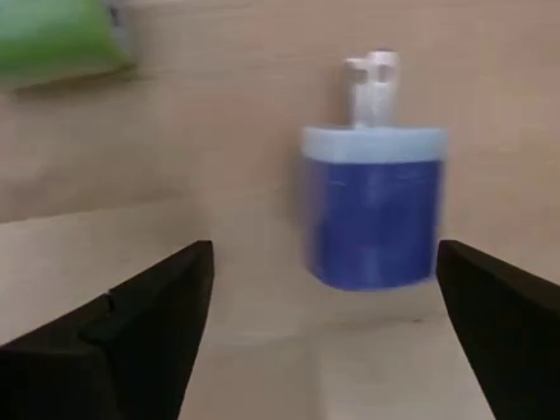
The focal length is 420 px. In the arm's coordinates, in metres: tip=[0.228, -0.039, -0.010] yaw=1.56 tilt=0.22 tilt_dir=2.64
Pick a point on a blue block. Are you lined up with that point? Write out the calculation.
Blue block: at (374, 203)
Where the gripper would land: (333, 257)
Offset right in the picture ≈ 0.004 m
Offset up in the picture ≈ 0.019 m
Picture right, in the arm's axes = (cos(yaw), sin(yaw)) = (cos(1.56), sin(1.56)) = (0.011, 1.000)
Picture up, in the arm's axes = (-sin(yaw), cos(yaw)) = (-1.000, 0.011)
Move = offset right · picture right + offset up · picture up = 0.004 · (0.011, 1.000) + 0.019 · (-1.000, 0.011) = (-0.019, 0.004) m
Goal = tip + move = (0.228, -0.039) + (-0.019, 0.004) = (0.209, -0.035) m
Distance to move = √((-0.019)² + 0.004²) = 0.019 m
Lined up (within 0.02 m)? 0.019 < 0.02, so yes
